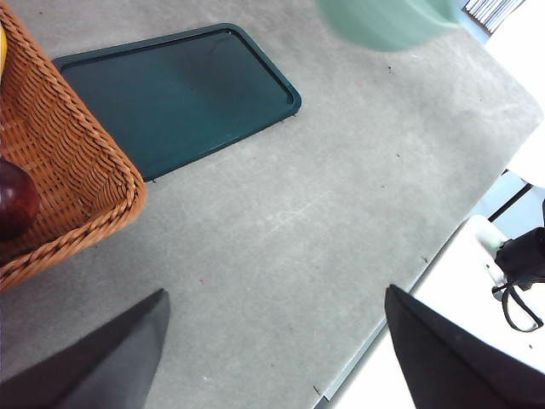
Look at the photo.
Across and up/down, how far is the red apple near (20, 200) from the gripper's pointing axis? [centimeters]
The gripper should go 18.0 cm to the left and 2.0 cm down.

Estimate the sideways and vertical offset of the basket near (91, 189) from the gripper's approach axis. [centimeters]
In the gripper frame, pointing the fingers straight at the basket near (91, 189) calls for a shift of 15.7 cm to the left and 3.0 cm down.

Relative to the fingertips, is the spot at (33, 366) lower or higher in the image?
In the image, the spot at (33, 366) appears lower than the fingertips.

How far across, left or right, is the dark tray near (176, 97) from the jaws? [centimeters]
It comes to 11.7 cm to the left.

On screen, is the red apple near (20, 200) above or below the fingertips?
The red apple near (20, 200) appears above the fingertips in the image.

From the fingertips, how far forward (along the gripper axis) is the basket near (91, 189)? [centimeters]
Approximately 20.3 cm.

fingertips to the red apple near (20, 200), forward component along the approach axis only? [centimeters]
About 14.7 cm along the axis.

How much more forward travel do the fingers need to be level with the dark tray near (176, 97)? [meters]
0.349 m or so.

